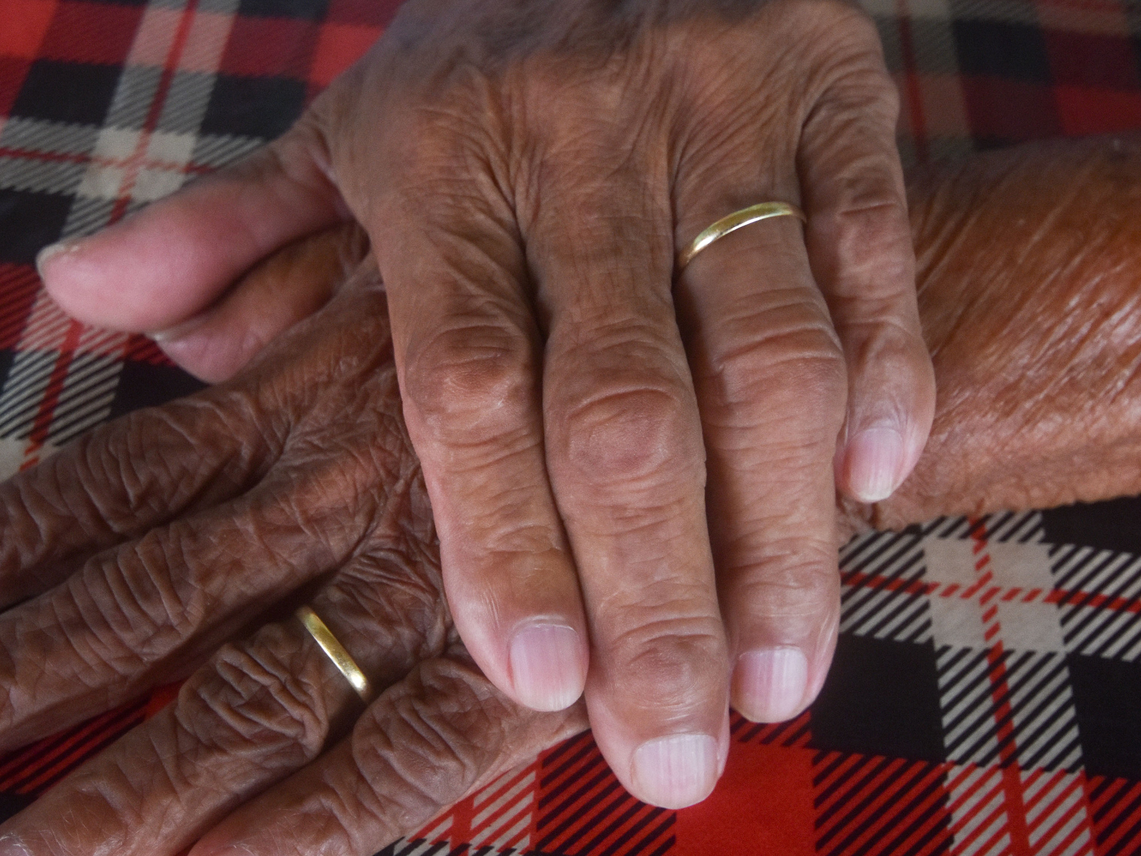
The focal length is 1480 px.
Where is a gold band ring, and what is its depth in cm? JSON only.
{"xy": [736, 225], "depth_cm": 22.2}
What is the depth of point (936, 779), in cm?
22.0
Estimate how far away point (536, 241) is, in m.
0.228
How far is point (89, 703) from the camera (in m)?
0.222
